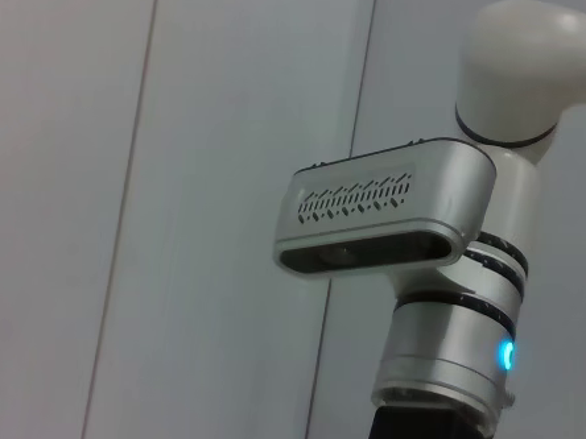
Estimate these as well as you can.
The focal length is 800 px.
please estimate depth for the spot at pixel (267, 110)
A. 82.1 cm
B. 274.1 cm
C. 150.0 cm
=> A
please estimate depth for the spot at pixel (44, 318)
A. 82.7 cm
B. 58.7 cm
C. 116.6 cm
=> B
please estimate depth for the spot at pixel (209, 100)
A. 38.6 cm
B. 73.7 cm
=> B
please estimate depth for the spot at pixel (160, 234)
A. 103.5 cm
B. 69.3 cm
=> B
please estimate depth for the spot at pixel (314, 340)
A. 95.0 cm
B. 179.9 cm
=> A
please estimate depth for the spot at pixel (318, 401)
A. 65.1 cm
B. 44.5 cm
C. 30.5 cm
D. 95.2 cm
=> D
